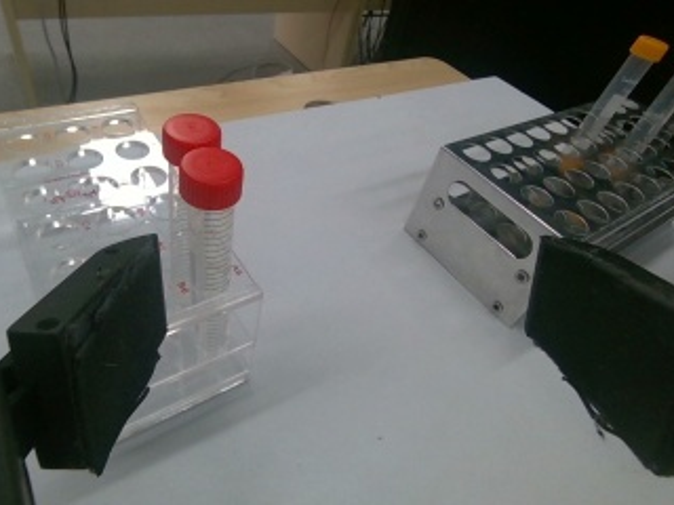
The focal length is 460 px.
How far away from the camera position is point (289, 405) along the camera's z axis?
0.229 metres

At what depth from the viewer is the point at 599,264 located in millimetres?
86

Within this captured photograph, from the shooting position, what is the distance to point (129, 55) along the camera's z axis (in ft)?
5.972

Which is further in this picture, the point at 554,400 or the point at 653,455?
the point at 554,400

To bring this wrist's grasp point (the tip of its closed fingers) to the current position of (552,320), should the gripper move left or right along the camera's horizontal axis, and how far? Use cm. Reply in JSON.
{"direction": "right", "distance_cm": 4.3}

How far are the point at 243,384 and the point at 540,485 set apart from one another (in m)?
0.154

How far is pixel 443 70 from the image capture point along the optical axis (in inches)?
24.53

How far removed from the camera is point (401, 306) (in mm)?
292

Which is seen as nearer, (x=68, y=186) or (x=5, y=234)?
(x=68, y=186)

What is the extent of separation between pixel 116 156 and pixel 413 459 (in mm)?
211

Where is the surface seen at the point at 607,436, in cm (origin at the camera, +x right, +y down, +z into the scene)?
(14.6, 10.0, 26.1)

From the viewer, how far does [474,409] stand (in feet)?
0.830

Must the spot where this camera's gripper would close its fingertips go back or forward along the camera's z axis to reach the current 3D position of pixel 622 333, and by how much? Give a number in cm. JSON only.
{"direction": "back", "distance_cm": 3.3}

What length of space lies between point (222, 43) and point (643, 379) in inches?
91.08

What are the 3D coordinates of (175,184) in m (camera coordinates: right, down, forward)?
(-0.060, -0.025, 0.164)

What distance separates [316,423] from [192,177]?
143mm

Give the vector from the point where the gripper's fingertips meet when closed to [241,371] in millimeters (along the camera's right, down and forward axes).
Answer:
(-48, 52, 108)

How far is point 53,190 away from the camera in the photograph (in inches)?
7.80

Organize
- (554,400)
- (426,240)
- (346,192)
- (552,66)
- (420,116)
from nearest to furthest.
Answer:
1. (554,400)
2. (426,240)
3. (346,192)
4. (420,116)
5. (552,66)

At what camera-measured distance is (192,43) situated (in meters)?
2.017

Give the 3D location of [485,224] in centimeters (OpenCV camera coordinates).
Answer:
(9.2, -1.8, 29.4)

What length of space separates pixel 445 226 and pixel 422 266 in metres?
0.032

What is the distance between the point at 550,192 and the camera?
0.918 ft

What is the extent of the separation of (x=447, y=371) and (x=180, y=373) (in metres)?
0.151

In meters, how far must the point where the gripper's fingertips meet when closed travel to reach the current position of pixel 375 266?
0.200

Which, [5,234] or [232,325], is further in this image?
[5,234]

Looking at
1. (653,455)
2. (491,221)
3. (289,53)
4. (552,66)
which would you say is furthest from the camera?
(289,53)
